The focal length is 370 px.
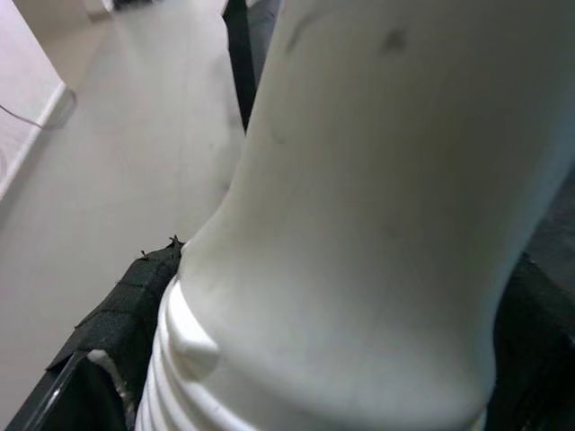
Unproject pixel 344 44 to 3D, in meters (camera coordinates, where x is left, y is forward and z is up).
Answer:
(-0.012, 0.082, 0.039)

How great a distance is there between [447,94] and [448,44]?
0.035ft

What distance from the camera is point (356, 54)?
0.08 m

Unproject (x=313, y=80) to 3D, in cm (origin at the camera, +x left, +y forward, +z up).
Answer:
(-0.4, 7.1, 2.7)

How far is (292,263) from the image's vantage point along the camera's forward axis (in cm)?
6.3

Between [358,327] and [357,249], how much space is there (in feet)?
0.04

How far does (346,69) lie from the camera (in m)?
0.08

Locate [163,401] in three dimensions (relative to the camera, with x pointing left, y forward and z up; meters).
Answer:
(0.022, 0.061, -0.031)

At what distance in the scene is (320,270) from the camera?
0.06m

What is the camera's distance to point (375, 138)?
62mm

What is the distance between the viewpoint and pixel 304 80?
72 millimetres

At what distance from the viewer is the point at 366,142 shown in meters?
0.06

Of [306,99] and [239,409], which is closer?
[239,409]

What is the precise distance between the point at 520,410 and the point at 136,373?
0.214 ft

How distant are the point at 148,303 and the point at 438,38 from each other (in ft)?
0.23

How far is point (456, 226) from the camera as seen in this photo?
0.200 ft

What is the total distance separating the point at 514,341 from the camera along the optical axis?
0.06 metres

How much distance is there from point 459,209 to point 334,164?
2.2cm
